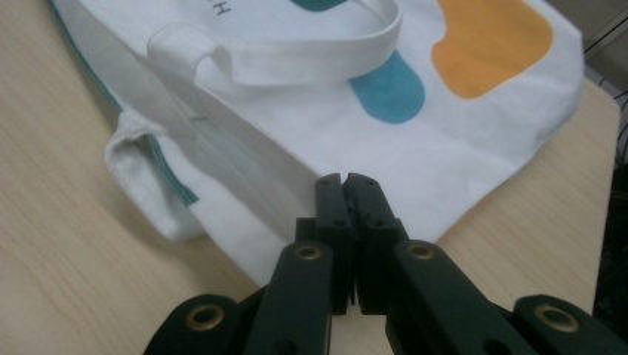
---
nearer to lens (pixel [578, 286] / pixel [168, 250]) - Pixel [168, 250]
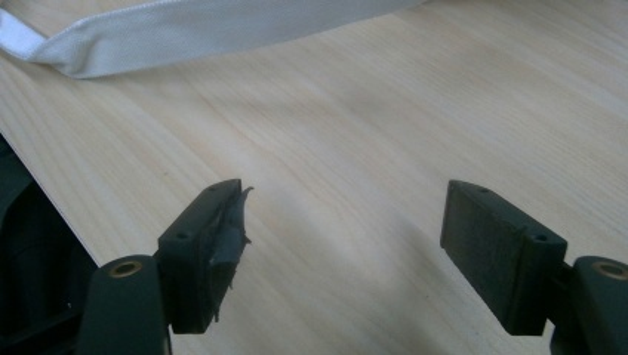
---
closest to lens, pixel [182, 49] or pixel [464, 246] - Pixel [464, 246]
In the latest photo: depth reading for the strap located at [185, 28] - 13 cm
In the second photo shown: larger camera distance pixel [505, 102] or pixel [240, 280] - Pixel [505, 102]
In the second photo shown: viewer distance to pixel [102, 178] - 13 cm
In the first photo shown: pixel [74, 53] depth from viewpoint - 18 cm
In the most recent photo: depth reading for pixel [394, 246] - 12 cm
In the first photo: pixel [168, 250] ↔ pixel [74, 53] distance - 13 cm
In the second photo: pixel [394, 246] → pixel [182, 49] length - 12 cm
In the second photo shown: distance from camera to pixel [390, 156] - 13 cm
